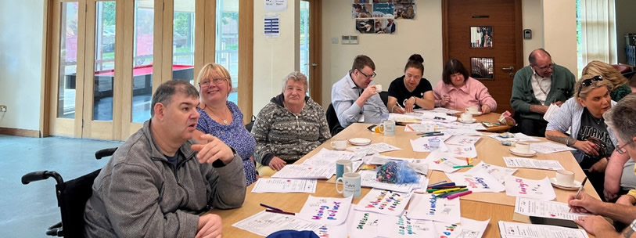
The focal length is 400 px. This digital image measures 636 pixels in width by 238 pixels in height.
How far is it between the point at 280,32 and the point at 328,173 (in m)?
3.31

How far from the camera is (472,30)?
602 centimetres

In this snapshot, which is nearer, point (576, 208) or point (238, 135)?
point (576, 208)

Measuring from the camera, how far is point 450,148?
92.7 inches

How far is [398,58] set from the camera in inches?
247

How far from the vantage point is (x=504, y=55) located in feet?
19.4

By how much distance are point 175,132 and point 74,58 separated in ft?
17.9

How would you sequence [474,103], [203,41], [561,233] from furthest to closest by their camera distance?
1. [203,41]
2. [474,103]
3. [561,233]

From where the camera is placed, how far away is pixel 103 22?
5660mm

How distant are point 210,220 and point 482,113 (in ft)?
10.4

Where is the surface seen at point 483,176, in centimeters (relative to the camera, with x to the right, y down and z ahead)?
(73, 25, 179)

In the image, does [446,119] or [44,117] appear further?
[44,117]

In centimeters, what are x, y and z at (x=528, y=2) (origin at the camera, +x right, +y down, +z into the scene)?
(295, -163, 567)

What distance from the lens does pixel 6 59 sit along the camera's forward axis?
235 inches

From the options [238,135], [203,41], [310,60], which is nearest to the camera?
[238,135]

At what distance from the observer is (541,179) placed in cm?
176

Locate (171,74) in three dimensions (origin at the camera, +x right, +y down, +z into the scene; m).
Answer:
(-1.97, -0.60, 5.46)

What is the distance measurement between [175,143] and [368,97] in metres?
2.10

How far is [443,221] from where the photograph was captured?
1.30 m

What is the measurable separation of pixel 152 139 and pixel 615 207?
5.16 ft

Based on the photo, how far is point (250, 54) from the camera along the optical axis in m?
5.00

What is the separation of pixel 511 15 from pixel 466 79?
239 centimetres
